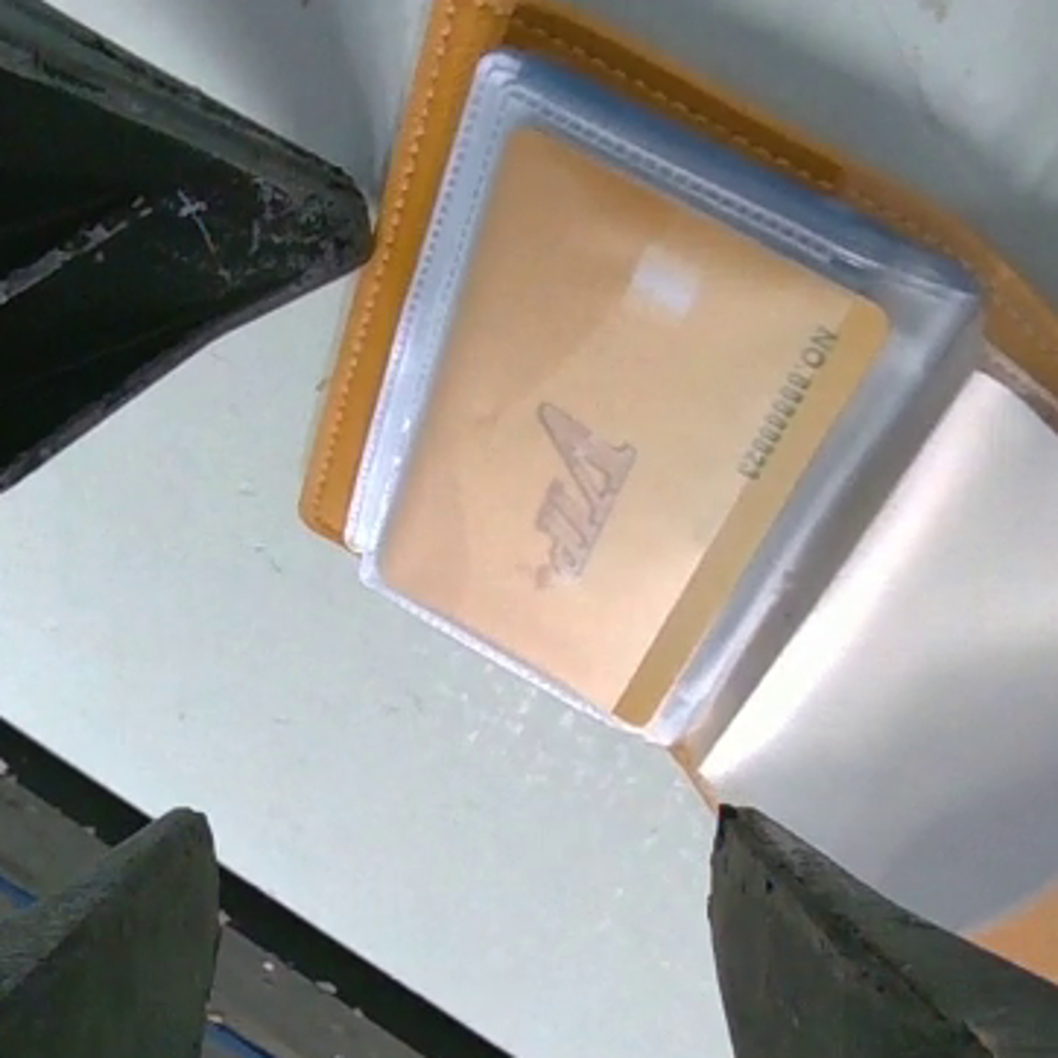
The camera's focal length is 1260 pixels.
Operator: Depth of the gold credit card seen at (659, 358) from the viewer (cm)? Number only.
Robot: 17.0
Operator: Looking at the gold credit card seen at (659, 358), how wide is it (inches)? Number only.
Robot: 2.1
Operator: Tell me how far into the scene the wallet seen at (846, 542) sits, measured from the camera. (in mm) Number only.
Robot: 174
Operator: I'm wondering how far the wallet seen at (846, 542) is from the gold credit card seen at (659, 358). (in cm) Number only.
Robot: 3.6
